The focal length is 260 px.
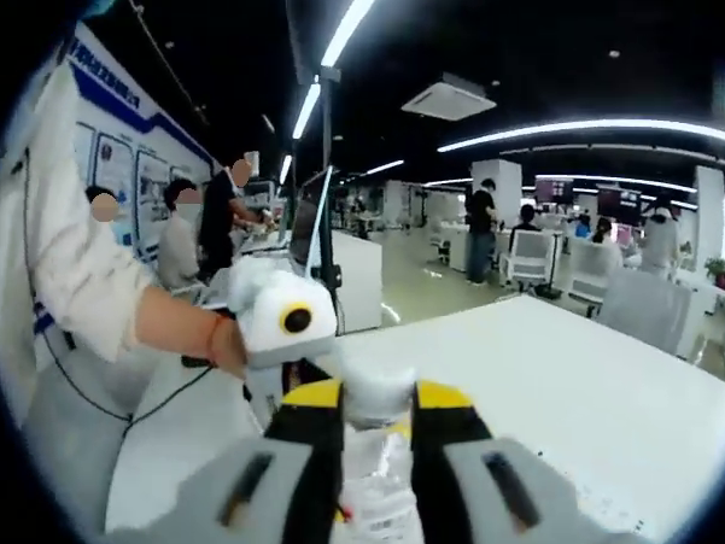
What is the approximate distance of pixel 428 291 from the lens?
3209 mm

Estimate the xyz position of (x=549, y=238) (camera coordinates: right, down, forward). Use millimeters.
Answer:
(1997, -364, 2159)

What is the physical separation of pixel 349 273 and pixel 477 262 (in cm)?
219.8

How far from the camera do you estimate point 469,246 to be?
3380 mm

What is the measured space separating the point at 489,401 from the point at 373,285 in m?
1.697

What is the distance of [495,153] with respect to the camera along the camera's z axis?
483.9 cm

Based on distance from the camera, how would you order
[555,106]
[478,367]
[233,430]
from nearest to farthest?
[233,430], [478,367], [555,106]

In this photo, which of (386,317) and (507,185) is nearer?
(386,317)

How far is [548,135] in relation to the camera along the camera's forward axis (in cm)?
333.7

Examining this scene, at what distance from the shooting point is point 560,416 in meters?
0.267

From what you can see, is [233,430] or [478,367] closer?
[233,430]

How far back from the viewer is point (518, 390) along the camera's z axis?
1.182 feet

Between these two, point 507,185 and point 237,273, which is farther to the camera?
point 507,185

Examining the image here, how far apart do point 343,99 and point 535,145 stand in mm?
4064

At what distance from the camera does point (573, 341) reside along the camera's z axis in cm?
47.0

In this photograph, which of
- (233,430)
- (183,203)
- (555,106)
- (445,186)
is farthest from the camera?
(445,186)

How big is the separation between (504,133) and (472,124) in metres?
0.607

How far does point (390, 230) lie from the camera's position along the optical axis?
566.7cm

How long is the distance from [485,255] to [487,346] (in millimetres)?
3093

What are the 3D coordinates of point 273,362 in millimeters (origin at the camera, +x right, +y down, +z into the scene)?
(-70, 70, 179)

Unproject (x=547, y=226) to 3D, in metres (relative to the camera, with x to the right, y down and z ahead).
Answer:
(2.367, -0.595, 2.592)

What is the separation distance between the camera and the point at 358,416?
0.384 ft

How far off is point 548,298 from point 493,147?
3.771 metres
